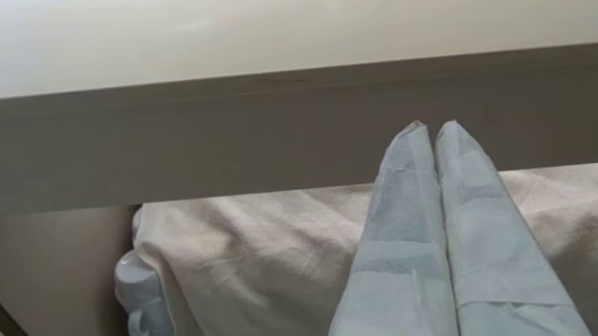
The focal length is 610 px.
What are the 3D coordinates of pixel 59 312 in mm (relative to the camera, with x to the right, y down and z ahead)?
(-233, 143, 632)

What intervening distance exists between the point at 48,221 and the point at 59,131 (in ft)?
0.822

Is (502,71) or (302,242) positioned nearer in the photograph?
(502,71)

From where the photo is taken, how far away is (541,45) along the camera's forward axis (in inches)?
13.05

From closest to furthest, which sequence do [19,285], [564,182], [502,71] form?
[502,71] < [19,285] < [564,182]

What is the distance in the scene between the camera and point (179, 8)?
1.452 ft

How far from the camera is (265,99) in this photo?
1.214 feet

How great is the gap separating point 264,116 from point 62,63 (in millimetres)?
135

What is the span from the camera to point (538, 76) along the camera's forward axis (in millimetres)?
342

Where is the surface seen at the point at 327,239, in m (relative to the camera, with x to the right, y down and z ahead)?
(0.035, 0.080, 0.680)

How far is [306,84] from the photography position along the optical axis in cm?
36.0

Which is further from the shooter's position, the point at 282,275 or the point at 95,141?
the point at 282,275

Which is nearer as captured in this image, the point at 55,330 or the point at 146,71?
the point at 146,71

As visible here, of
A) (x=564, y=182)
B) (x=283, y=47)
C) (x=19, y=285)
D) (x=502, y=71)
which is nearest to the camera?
(x=502, y=71)

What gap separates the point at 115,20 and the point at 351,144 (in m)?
0.190

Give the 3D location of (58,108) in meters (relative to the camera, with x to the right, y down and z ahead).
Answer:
(-0.143, -0.036, 0.388)

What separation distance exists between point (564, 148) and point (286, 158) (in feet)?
0.606

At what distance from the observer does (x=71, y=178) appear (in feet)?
1.417

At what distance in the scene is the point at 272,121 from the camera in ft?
1.255

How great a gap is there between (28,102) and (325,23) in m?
0.186

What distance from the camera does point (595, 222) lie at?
1.993 ft

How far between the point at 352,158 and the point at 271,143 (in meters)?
0.054

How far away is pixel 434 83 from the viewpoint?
35.1 cm
